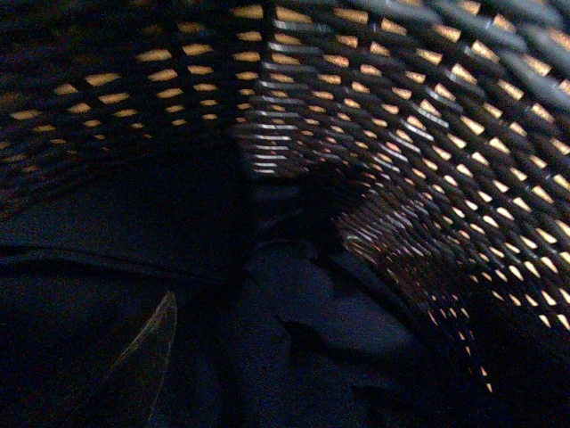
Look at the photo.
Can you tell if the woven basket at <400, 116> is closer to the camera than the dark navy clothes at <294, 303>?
yes
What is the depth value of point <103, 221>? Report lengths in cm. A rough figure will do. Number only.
14
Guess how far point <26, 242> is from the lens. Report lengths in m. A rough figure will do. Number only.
0.13
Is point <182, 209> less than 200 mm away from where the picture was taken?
yes
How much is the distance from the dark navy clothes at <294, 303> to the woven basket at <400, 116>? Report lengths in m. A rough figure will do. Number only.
0.11
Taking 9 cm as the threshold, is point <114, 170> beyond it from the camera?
yes
